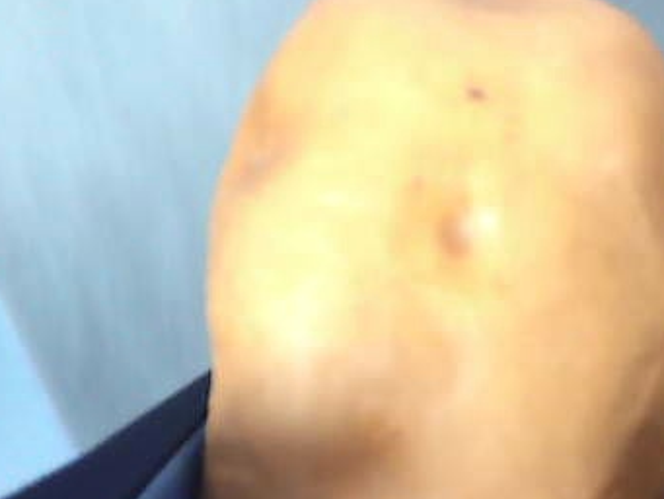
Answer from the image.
Along the camera's viewing axis, the spot at pixel <491, 145> is eighty-seven millimetres out.
The camera sees the spot at pixel <271, 357> at a depth of ninety-one millimetres.
The depth of the spot at pixel <51, 470> is one hundred two millimetres.
Along the camera's viewing axis, the spot at pixel <232, 248> is ninety-five millimetres out.
The spot at pixel <450, 377> appears at a camera distance of eighty-seven millimetres.
The range from the camera to the spot at pixel <312, 203> is eighty-nine millimetres.
The spot at pixel <51, 470> and the spot at pixel <450, 377> are forty-five millimetres apart.
The straight-line distance between the spot at pixel <232, 248> and the spot at pixel <271, 357> is thirteen millimetres.
